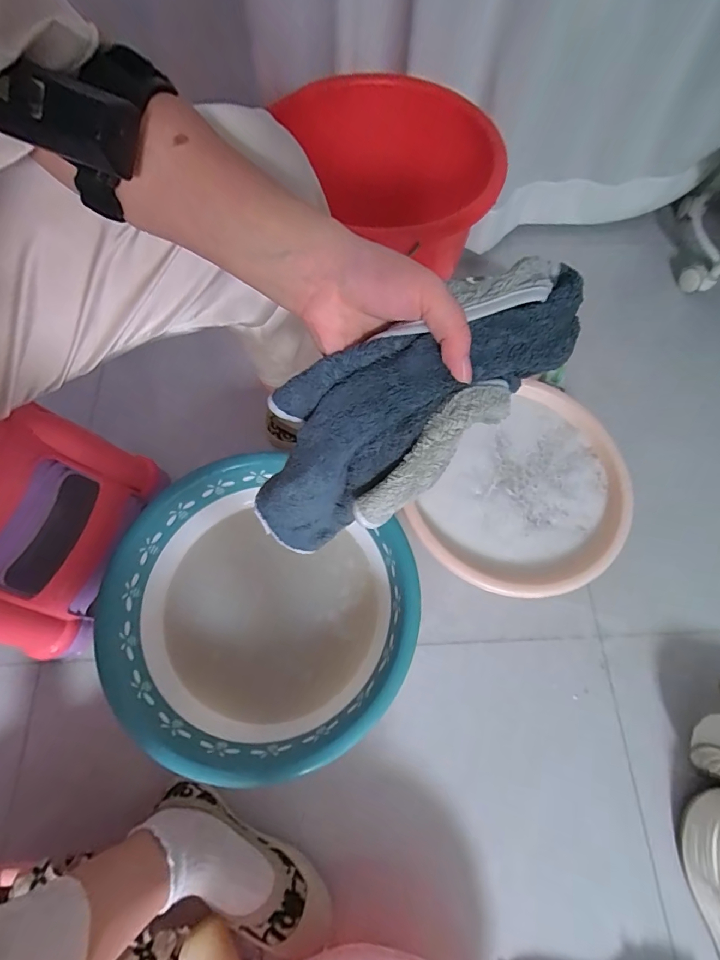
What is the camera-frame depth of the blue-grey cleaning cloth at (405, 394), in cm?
31.7
